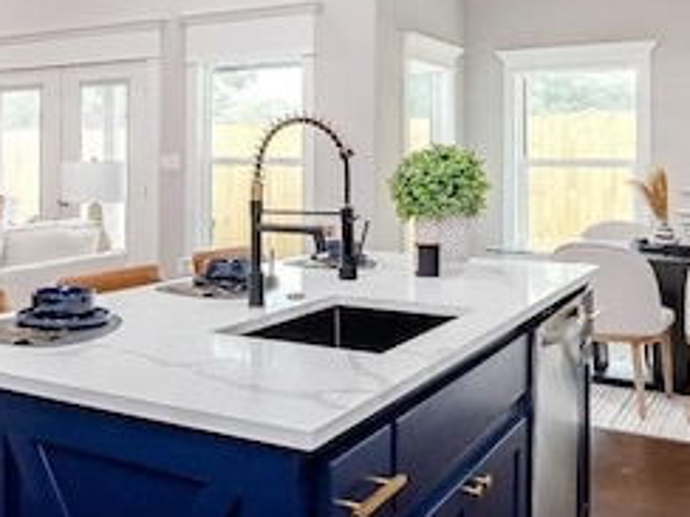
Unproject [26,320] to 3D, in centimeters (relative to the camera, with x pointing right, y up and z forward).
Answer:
(-69, -13, 184)

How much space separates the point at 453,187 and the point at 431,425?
4.21 feet

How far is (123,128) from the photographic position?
21.7ft

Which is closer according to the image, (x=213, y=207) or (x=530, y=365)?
(x=530, y=365)

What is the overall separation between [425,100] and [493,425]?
190 inches

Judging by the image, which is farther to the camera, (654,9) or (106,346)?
(654,9)

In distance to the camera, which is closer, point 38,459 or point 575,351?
point 38,459

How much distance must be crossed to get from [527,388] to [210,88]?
4423mm

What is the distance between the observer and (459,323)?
208 centimetres

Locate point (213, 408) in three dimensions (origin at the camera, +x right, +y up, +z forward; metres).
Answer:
(-0.21, -0.23, 1.35)

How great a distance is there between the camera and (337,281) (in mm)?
2707

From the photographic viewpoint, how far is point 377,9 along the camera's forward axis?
5656 mm

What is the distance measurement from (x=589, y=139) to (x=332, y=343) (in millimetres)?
5163

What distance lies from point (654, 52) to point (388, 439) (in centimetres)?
601

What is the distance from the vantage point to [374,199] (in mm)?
5790

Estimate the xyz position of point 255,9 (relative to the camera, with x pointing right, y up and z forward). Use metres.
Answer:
(-0.62, 1.72, 5.91)

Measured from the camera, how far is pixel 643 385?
513 cm

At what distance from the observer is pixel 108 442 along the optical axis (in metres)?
1.47

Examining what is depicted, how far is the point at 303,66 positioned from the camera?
5850mm

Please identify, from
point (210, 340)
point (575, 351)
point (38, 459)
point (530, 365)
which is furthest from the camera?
point (575, 351)

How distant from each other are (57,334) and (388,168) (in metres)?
4.19

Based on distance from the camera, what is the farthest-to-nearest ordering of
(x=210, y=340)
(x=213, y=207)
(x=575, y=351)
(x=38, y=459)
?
(x=213, y=207)
(x=575, y=351)
(x=210, y=340)
(x=38, y=459)

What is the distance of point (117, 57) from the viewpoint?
6502 mm
